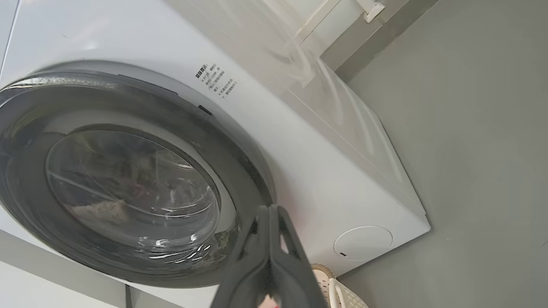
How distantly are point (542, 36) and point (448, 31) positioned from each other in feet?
0.896

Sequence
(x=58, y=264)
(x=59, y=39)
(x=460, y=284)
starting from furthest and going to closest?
(x=58, y=264) > (x=460, y=284) > (x=59, y=39)

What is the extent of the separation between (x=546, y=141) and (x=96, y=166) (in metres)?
0.740

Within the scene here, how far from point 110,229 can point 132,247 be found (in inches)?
2.26

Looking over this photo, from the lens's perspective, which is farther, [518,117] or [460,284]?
[518,117]

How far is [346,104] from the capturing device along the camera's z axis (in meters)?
0.627

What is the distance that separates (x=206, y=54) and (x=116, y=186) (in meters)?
0.327

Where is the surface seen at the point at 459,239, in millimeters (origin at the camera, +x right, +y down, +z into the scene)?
(306, 142, 493)

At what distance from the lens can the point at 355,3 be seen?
3.528ft

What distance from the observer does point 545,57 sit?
0.571m

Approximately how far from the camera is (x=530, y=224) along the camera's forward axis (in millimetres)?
430

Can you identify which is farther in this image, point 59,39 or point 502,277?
point 502,277

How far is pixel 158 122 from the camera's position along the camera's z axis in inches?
13.78

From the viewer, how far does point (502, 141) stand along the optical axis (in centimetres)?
54.0

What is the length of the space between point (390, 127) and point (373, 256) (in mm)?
369

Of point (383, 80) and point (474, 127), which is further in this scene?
point (383, 80)

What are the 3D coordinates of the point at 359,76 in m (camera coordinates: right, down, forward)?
(0.307, -0.277, 1.087)

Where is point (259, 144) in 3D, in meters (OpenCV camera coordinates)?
(-0.020, -0.013, 0.413)

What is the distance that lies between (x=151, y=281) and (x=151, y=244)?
84 mm

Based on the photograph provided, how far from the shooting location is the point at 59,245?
20.93 inches

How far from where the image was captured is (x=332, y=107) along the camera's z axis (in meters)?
0.529

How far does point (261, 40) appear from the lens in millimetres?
469

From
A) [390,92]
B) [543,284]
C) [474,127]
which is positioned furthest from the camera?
[390,92]
